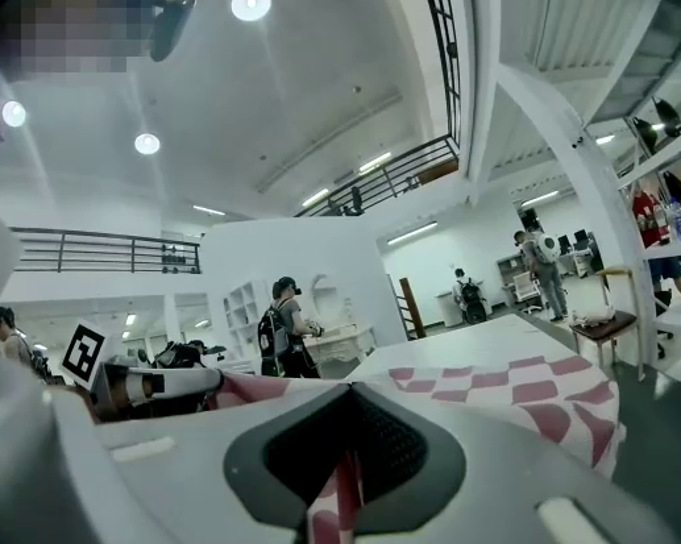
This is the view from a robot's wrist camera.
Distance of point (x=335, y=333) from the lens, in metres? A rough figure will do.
2.18 metres
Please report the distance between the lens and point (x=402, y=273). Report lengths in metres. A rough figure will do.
4.79 metres
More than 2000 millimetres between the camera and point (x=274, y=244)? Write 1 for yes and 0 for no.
1
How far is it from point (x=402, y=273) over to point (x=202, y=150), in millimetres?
6134 millimetres
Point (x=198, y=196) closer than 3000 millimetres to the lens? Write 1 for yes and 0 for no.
0
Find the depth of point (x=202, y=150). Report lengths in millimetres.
4274 millimetres
